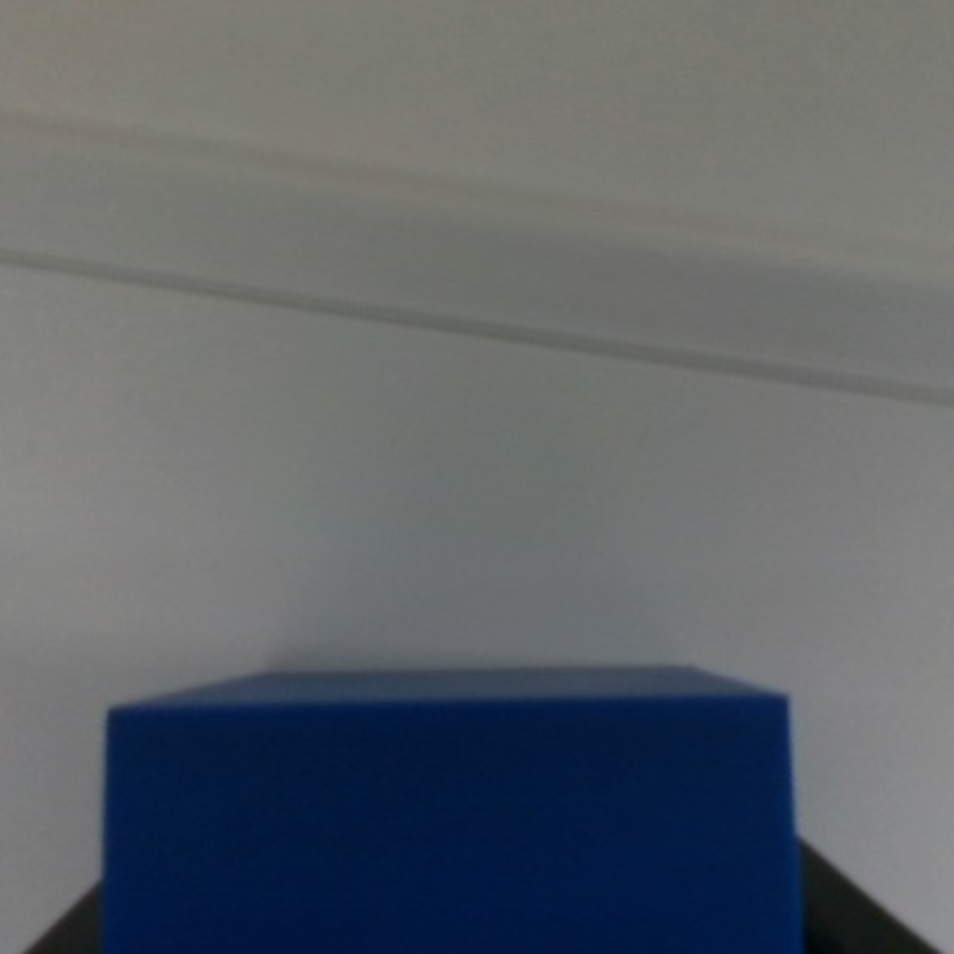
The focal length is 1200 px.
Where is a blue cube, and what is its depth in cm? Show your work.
Location: (451, 812)
Opposite edges: (104, 809), (793, 809)
Apparent span = 793 - 104 = 689 px
Real span: about 5.1 cm
Distance = focal length * real span / apparent span = 1200 * 5.1 / 689 = 8.9 cm
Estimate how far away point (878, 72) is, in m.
0.153
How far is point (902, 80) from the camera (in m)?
0.153
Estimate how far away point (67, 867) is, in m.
0.157
